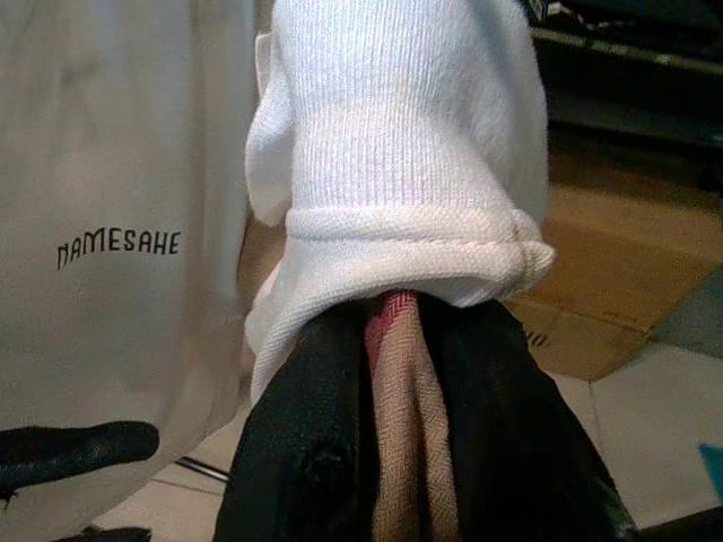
Point (400, 326) sits 7 centimetres from the camera.
The 3D distance between point (443, 279) and point (402, 487) comes to 3 centimetres.
From the lens, point (415, 324) is about 7 centimetres away.
The estimated depth of point (443, 279) from the camera is 7 centimetres.
